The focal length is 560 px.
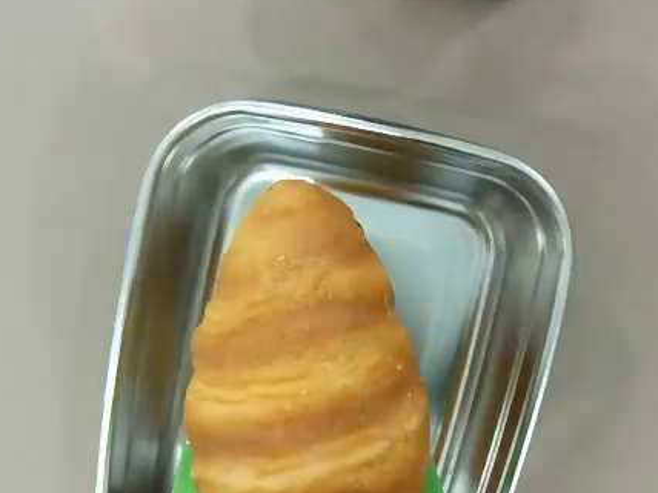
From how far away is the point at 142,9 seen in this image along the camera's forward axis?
210 mm

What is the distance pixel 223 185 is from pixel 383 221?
2.34 inches

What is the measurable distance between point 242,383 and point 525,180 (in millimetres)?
95

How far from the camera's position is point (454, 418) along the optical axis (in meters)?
0.202

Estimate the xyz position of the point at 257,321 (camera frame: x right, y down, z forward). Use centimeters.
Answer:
(-1.4, 1.5, 10.8)

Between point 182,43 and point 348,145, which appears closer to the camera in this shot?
point 348,145

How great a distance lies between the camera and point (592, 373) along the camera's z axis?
0.669 ft

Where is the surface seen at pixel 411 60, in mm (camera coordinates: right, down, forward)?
(31, -71, 204)

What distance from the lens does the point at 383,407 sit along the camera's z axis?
105 millimetres

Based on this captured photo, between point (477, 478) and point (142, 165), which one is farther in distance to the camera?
point (142, 165)

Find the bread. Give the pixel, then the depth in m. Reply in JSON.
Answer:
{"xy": [308, 401], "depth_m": 0.103}

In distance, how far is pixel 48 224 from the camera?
218 mm

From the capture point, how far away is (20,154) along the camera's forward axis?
218 millimetres

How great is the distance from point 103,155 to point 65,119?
2.6 centimetres

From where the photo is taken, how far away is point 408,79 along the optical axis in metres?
0.204

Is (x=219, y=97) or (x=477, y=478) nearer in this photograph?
(x=477, y=478)

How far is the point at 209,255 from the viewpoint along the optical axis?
0.202 metres

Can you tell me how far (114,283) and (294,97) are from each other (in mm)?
104
